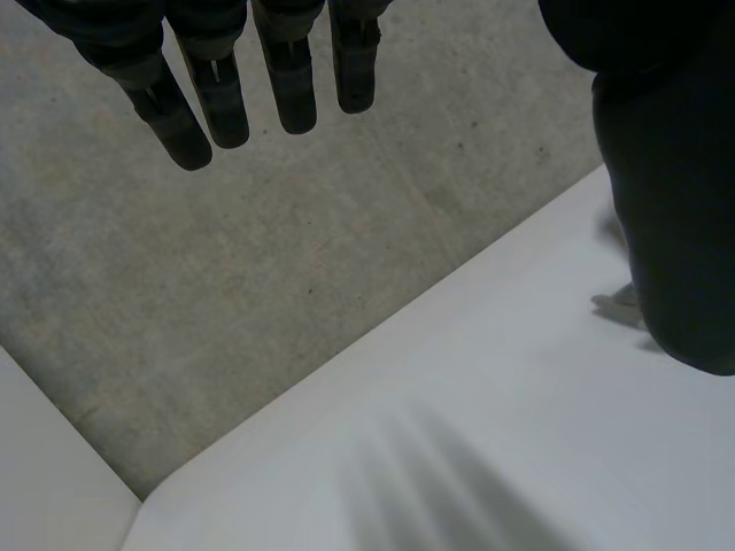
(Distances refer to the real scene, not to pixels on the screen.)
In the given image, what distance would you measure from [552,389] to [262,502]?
27.1cm

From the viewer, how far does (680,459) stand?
20.7 centimetres

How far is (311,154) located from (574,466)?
516mm

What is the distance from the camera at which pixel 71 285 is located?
583 mm

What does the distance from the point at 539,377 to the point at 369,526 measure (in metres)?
0.156

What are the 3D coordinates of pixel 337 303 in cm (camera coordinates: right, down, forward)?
(-4.6, 3.6, 66.0)

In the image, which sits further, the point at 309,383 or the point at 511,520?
the point at 309,383

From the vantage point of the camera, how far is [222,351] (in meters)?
0.632

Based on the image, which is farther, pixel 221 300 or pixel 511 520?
pixel 221 300

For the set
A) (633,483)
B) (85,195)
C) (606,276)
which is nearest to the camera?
(633,483)

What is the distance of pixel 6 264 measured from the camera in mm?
565

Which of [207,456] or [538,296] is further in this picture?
[207,456]

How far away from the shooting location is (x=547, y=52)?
693 millimetres

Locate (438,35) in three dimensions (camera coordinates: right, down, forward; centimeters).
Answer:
(10.1, -35.7, 65.4)

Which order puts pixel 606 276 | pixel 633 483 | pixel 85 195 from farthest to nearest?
pixel 85 195, pixel 606 276, pixel 633 483

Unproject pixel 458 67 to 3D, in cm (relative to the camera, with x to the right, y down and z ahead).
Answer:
(13.4, -31.5, 66.5)

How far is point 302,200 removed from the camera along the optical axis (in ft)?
2.084

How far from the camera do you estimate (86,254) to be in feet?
1.912

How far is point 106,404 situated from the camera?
60.6 centimetres

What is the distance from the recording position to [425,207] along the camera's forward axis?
675mm

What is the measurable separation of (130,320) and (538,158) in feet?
2.116

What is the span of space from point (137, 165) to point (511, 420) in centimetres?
54.6

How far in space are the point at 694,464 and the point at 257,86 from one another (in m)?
0.609
